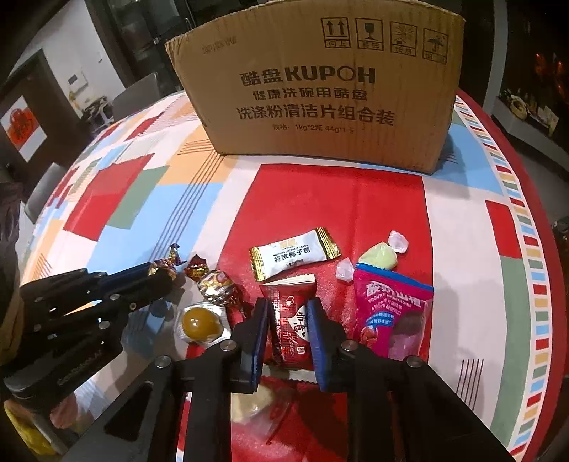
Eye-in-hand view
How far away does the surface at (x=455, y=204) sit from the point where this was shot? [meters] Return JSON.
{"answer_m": 0.147}
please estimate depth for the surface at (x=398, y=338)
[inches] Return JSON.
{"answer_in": 3.7}
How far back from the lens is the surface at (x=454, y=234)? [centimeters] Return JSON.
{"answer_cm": 13.6}
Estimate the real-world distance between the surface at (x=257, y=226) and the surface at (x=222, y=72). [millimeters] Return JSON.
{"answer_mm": 136}
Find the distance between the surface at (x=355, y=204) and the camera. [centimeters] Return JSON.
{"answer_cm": 16.6}
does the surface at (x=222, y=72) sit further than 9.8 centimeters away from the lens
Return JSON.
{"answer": true}
